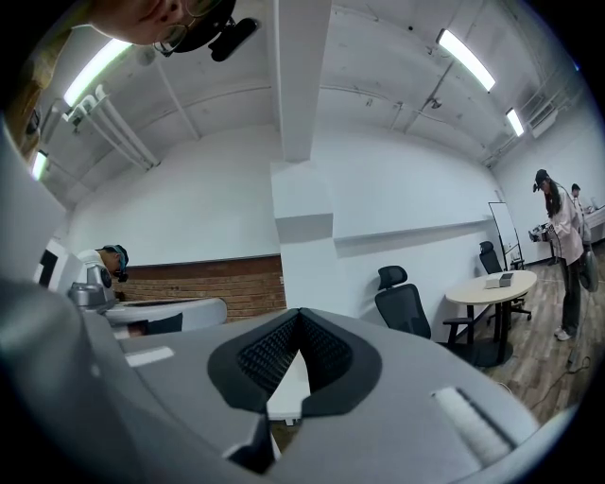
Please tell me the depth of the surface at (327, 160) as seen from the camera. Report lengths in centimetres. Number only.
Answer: 135.2
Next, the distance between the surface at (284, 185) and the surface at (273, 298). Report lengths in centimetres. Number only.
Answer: 90.1
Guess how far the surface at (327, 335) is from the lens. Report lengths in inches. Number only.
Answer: 2.9
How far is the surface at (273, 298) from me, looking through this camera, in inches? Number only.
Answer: 44.5
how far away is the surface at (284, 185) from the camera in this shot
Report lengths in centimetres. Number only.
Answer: 101.6
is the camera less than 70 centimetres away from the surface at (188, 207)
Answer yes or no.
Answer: no
